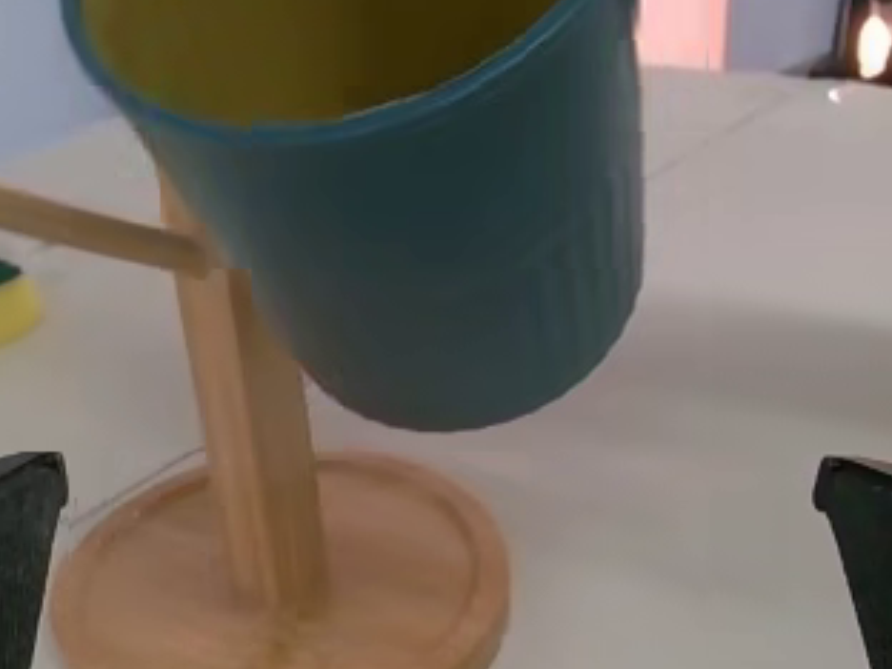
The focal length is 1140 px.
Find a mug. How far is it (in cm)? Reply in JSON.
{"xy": [467, 78], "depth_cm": 13.0}
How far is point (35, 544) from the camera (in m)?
0.09
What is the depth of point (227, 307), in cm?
25.5
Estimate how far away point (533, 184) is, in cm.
14.9
